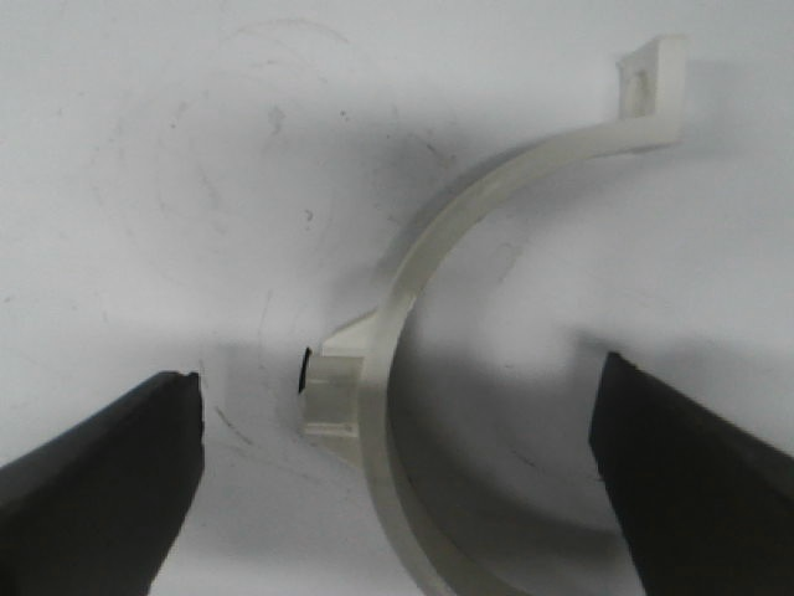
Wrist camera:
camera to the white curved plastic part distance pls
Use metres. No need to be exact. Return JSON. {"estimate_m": 0.13}
